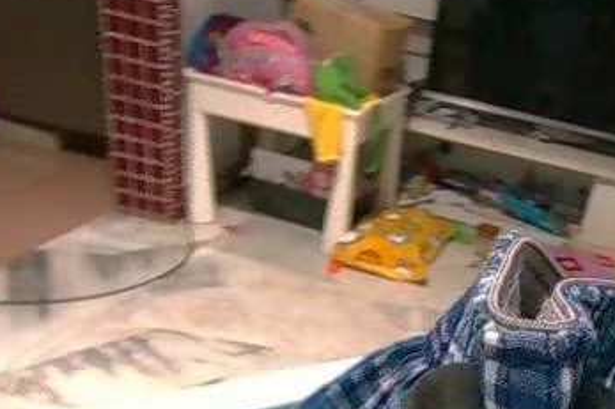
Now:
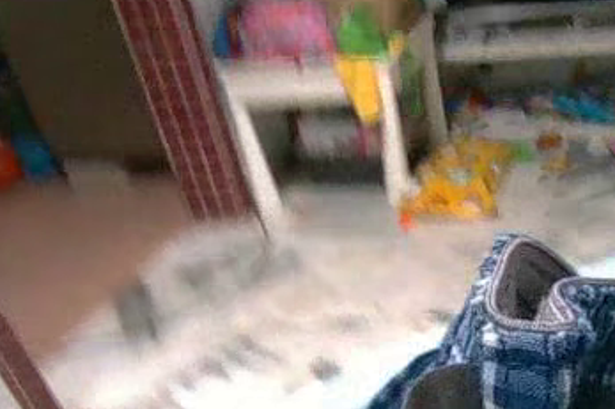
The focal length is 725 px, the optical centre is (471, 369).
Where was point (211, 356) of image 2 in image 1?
[100, 350]
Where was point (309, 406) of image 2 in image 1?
[253, 389]
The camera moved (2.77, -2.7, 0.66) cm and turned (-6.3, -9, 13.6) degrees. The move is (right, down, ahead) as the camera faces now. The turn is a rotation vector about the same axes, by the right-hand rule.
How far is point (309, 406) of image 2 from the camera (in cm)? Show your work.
Match in image 1: (253, 389)
Lens distortion: small
Without the rotation = (253, 389) rotated by (6.3, 9, -13.6) degrees = (373, 346)
Shift in x = 373 - 309 = 64 px
Pixels from centre = 373 - 471 = -98 px
Depth = (focal length * move right - pixels from centre * move ahead) / shift = (725 * 2.77 - (-98) * 0.66) / 64 = (2008.25 - (-64.68)) / 64 = 2072.93 / 64 = 32.4 cm
